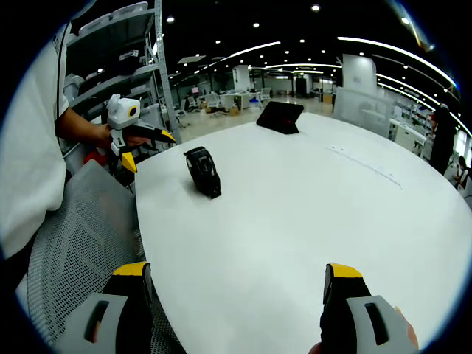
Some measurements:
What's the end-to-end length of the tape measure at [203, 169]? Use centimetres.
Roughly 10.7 cm at its longest.

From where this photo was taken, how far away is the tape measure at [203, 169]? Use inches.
Estimated at 11.5 in.

